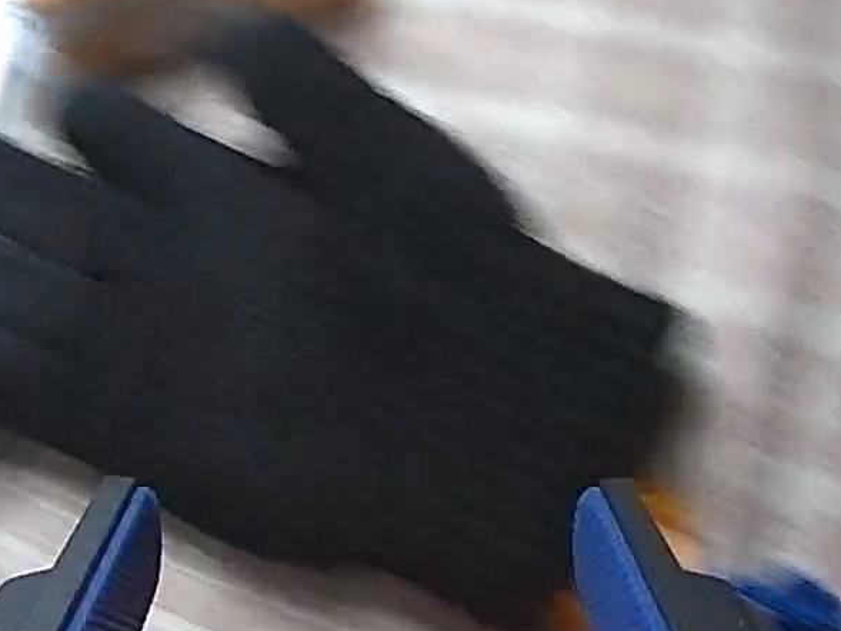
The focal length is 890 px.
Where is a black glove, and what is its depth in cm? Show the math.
Location: (301, 319)
Edges: (201, 533), (415, 112)
Apparent span = √((415 − 201)² + (533 − 112)²) = 472 px
Physical span ≈ 12.7 cm
Distance from the camera = focal length × physical span ÷ apparent span = 890 × 12.7 ÷ 472 = 23.9 cm
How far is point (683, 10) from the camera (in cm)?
26.8
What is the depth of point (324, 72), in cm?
25.0
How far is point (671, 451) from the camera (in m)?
0.211
